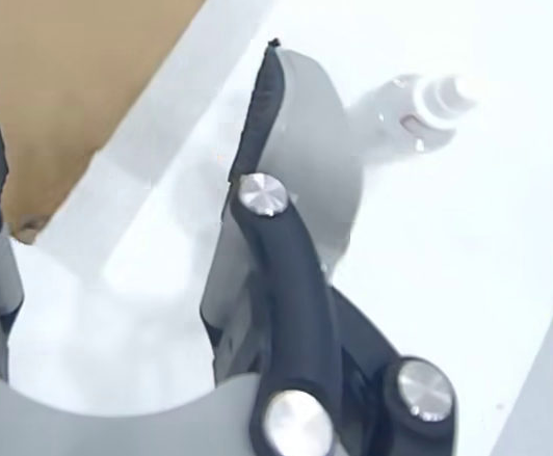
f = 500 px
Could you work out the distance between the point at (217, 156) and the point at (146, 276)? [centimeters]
8.7
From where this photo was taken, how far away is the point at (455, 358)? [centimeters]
35.5
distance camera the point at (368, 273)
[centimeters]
34.3
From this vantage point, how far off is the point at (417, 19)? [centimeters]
35.8
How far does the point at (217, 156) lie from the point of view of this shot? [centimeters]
32.3
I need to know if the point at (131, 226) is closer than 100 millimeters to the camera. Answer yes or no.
no
